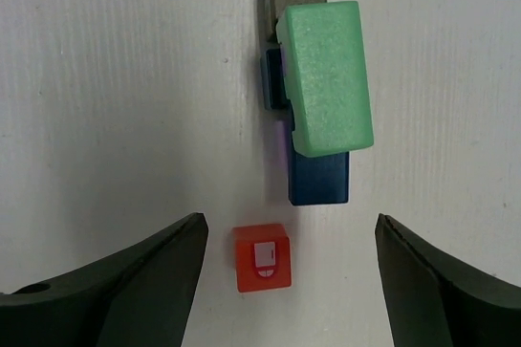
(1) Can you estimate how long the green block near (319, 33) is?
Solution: 2.3 in
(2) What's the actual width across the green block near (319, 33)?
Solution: 1.3 in
